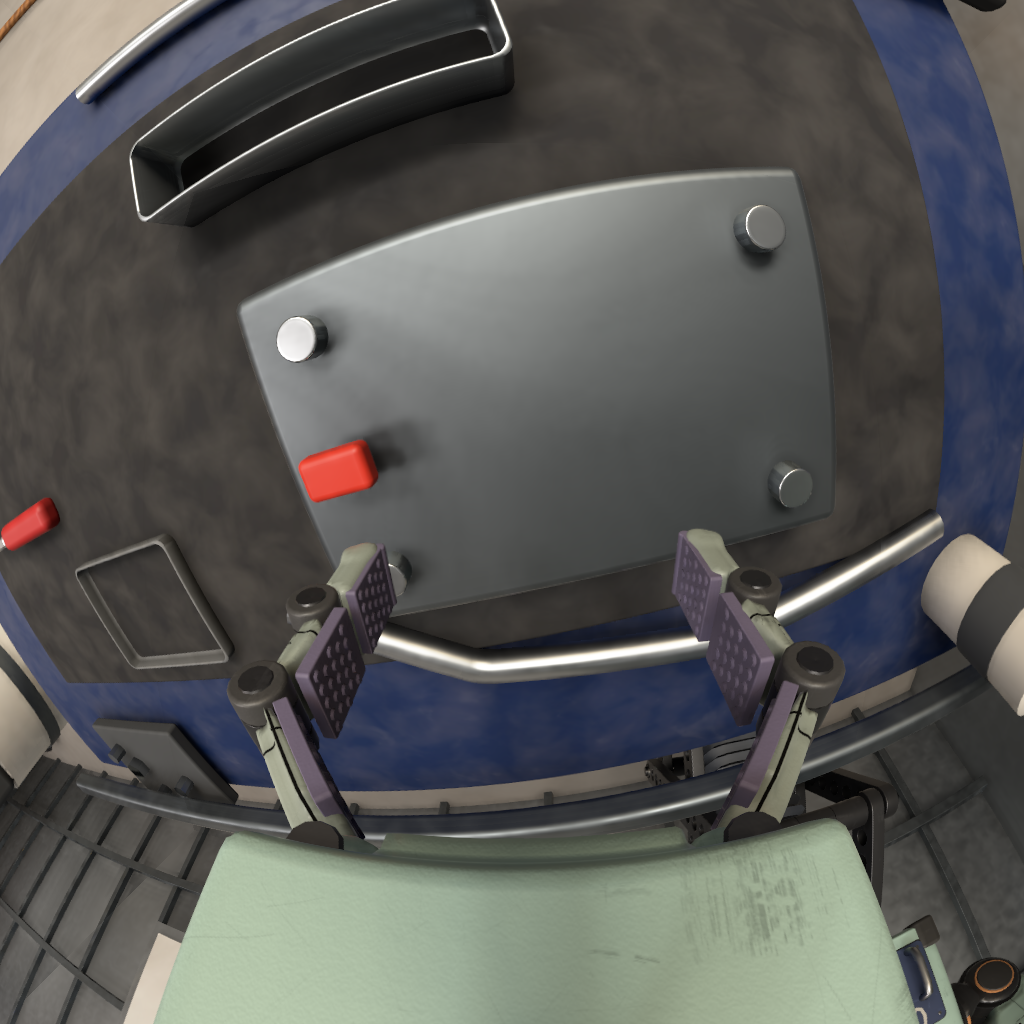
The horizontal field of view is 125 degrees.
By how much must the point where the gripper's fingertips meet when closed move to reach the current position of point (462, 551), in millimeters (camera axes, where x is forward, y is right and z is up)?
(109, -32, 0)

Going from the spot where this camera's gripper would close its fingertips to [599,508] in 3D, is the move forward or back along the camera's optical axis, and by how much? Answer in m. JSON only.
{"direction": "forward", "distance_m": 0.096}

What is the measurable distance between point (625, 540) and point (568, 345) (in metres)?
0.104

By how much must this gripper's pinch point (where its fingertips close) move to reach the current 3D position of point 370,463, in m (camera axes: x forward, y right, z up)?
(0.067, -0.070, 0.043)

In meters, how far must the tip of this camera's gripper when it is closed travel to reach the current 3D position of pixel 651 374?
0.124

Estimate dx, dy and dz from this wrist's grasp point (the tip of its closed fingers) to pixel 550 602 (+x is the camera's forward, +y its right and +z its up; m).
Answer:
(0.173, 0.020, -0.040)

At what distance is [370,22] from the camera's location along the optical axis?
0.453ft

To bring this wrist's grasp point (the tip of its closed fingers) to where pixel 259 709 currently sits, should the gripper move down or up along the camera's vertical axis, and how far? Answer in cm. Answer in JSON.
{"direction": "down", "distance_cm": 1.9}

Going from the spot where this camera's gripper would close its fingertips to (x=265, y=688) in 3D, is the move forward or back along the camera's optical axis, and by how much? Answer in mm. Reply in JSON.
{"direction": "back", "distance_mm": 55}

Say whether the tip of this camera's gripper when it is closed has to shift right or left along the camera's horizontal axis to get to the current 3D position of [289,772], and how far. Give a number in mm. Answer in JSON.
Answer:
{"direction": "left", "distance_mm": 44}

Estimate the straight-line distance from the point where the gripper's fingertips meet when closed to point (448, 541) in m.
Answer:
0.114

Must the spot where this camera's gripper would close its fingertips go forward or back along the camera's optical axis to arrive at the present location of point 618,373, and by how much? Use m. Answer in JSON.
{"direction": "forward", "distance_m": 0.069}

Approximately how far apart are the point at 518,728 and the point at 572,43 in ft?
1.617

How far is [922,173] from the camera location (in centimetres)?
17.7

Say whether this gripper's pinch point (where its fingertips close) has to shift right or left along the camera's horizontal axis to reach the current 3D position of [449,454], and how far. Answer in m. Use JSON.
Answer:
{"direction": "left", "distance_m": 0.037}

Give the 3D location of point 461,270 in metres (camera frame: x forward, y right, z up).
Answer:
(0.190, -0.023, 0.108)

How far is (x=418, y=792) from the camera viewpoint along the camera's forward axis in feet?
5.725

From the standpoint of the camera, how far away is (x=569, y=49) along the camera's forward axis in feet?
0.558

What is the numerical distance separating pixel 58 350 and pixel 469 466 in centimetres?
36.5

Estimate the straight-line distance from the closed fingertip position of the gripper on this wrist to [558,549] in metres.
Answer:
0.108
